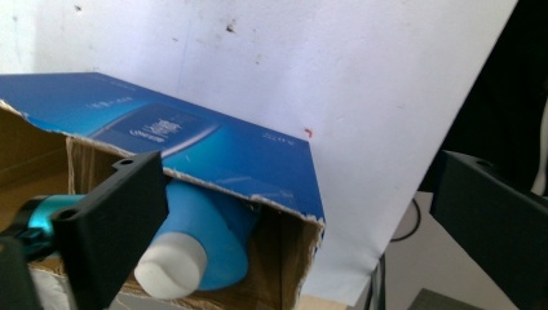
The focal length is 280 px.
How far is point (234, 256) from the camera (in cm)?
17.6
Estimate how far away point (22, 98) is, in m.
0.175
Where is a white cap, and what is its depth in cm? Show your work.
Pixel: (169, 268)
Edges: (147, 292), (197, 242)
Apparent size = √((197 - 147)² + (292 - 242)²) = 71 px
Real size ≈ 3.6 cm
Depth = focal length · real size / apparent size = 280 · 3.6 / 71 = 14.2 cm
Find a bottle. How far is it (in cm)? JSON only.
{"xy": [194, 256], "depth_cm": 15.0}
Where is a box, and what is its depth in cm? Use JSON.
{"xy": [104, 119], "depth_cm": 18.6}
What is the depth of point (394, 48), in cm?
28.3
